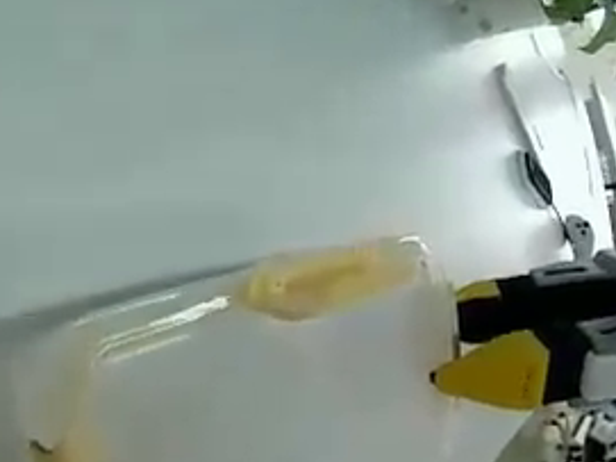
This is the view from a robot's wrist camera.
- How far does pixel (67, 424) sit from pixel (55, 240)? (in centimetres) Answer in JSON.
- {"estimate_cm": 7.0}
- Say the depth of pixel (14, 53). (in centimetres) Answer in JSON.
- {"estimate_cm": 15.8}
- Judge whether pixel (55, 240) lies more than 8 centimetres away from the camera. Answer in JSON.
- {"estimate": true}
